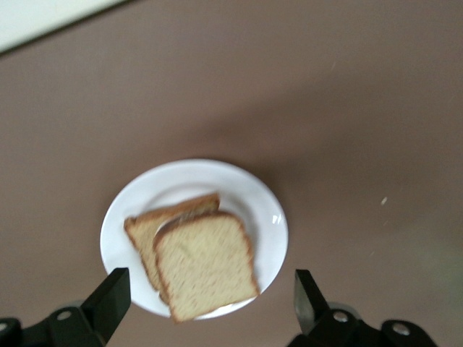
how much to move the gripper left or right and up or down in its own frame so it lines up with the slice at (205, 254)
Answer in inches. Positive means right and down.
-0.7, 1.7
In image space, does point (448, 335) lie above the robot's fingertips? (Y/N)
N
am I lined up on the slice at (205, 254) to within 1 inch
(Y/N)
N
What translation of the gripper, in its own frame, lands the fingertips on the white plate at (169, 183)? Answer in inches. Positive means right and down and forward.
-2.3, -1.2, 6.3
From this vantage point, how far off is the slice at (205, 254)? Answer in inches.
12.0
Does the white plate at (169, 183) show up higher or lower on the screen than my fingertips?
higher
